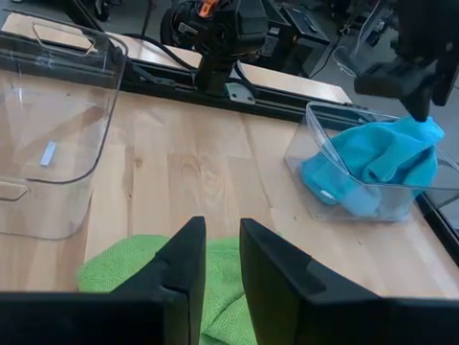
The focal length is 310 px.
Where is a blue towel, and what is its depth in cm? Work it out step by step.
Position in the image: (385, 149)
Edge pixels: (369, 216), (373, 123)
Span in the image = √((373 − 369)² + (216 − 123)²) = 93 px
Physical span ≈ 13.2 cm
Depth = focal length × physical span / span in the image = 310 × 13.2 / 93 = 44.0 cm
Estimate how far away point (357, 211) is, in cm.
43.7
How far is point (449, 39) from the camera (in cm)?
30.6
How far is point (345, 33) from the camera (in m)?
3.561
